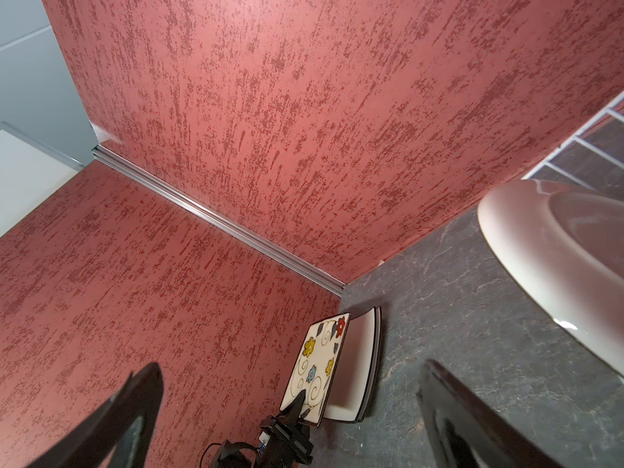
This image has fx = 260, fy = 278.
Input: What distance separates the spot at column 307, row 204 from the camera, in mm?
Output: Close to 700 millimeters.
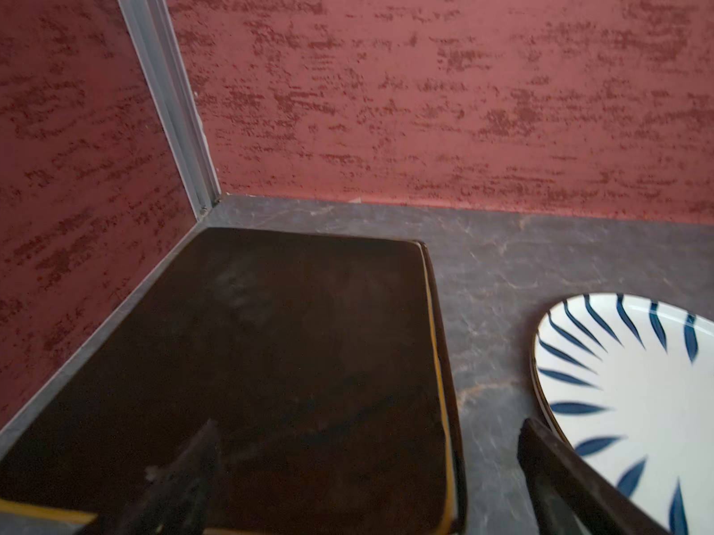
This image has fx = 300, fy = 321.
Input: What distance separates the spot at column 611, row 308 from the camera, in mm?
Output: Close to 267 millimeters.
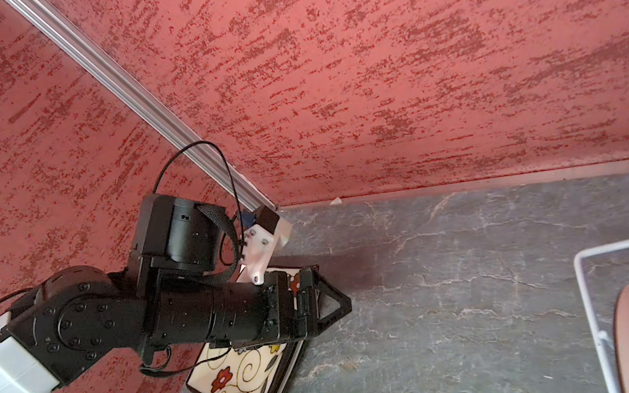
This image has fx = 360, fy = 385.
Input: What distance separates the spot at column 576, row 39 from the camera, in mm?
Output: Close to 319 millimeters.
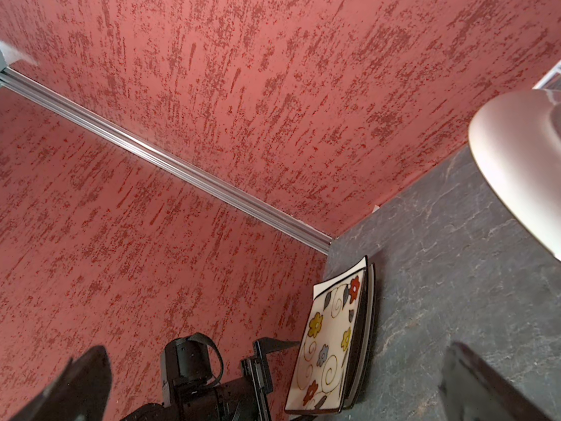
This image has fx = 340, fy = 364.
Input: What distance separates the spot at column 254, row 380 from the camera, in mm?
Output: Close to 540 millimeters.
